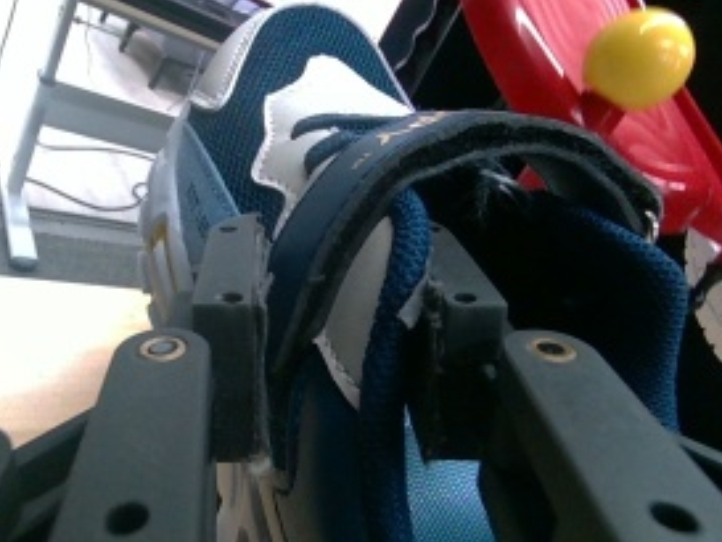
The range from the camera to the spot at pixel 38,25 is 152.8 centimetres.
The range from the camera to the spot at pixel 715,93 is 138.5 centimetres.
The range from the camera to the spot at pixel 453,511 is 12.2 centimetres.
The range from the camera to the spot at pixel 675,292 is 10.6 centimetres.
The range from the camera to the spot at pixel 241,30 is 16.8 centimetres.
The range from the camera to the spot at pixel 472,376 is 8.3 centimetres.
